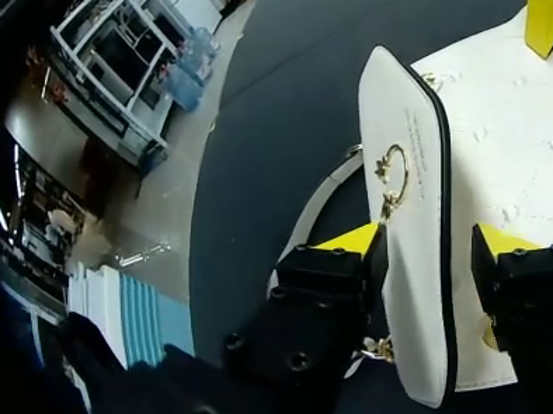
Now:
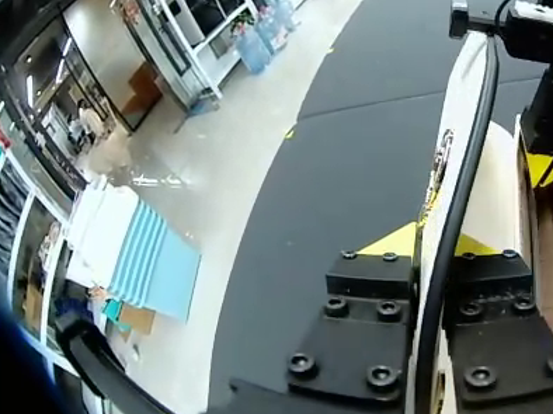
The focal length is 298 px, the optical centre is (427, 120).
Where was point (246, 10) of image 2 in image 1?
[165, 51]
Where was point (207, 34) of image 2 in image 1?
[134, 87]
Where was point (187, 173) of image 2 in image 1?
[164, 236]
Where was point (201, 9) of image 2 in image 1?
[122, 64]
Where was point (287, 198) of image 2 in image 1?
[221, 191]
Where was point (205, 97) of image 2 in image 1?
[152, 151]
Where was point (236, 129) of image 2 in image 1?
[189, 171]
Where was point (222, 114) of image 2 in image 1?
[172, 161]
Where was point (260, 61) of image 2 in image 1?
[192, 95]
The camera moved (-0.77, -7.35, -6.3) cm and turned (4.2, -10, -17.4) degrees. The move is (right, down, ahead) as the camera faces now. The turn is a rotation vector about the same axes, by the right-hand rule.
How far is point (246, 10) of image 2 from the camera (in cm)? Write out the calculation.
Match in image 1: (165, 51)
Lens distortion: too large to triangulate
Depth ~ 326.4 cm
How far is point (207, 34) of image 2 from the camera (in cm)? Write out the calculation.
Match in image 1: (134, 87)
Lens distortion: too large to triangulate
Depth ~ 268.3 cm
